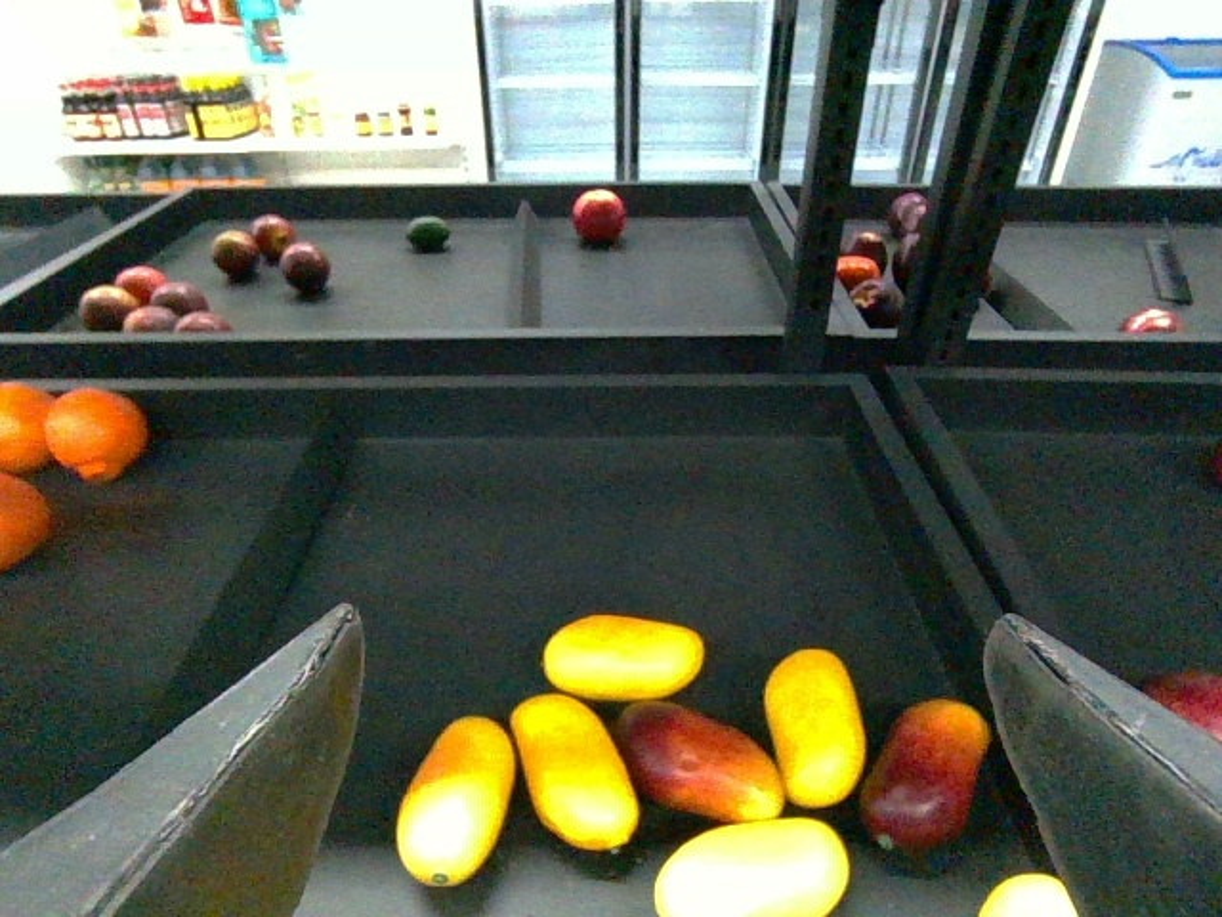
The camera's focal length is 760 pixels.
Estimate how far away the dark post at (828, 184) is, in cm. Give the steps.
Actual span ≈ 5.1 cm
Opposite edges: (802, 181), (849, 188)
Span in the image = √((849 - 802)² + (188 - 181)²) = 48 px
Depth = focal length × actual span / span in the image = 760 × 5.1 / 48 = 80.7 cm
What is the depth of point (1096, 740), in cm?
8.0
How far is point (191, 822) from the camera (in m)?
0.065
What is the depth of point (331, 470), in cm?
84.7
